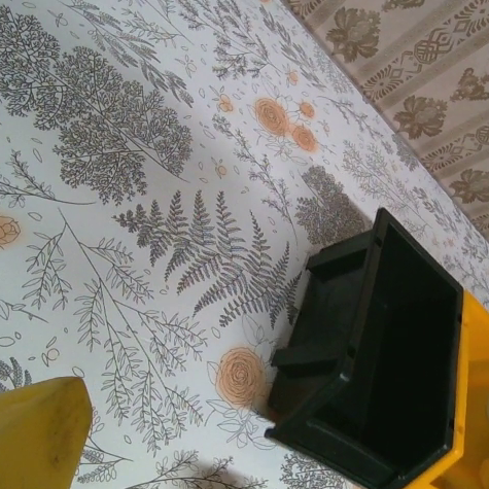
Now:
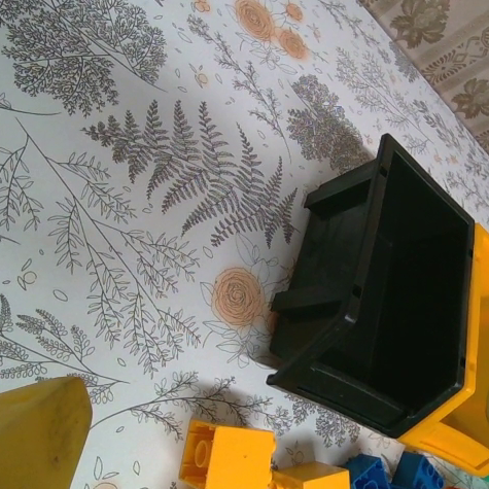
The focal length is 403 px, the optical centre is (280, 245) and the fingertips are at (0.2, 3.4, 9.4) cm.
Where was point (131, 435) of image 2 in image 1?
out of view
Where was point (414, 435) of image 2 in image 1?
out of view
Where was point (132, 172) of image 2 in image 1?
[153, 256]
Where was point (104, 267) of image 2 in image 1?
[120, 345]
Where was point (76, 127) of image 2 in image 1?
[108, 215]
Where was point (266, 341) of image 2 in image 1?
[264, 420]
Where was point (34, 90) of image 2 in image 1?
[75, 182]
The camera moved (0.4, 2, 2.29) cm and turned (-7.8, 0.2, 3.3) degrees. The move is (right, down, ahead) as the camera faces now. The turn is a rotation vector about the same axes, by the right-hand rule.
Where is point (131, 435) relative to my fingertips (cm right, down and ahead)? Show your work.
Same point in image 1: out of view, so can't triangulate
Depth ≈ 21.0 cm
Right of the camera ≈ -7.9 cm
Down from the camera ≈ 10.0 cm
From the fingertips = (right, down, depth) - fingertips = (-7.9, 10.0, 21.0) - (0.2, 3.4, 9.4) = (-8.1, 6.6, 11.6) cm
Is that point where the fingertips would close? no
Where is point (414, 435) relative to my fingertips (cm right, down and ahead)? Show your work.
Same point in image 1: out of view, so can't triangulate
Depth ≈ 28.8 cm
Right of the camera ≈ 9.7 cm
Down from the camera ≈ 13.8 cm
From the fingertips = (right, down, depth) - fingertips = (9.7, 13.8, 28.8) - (0.2, 3.4, 9.4) = (9.5, 10.4, 19.4) cm
Is that point where the fingertips would close? no
